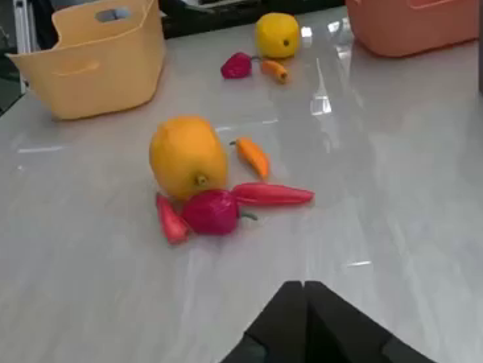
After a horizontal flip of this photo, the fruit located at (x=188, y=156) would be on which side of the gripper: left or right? Right.
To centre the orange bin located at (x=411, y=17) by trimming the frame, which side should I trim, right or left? Left.
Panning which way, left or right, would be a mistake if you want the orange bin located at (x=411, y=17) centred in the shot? Left.
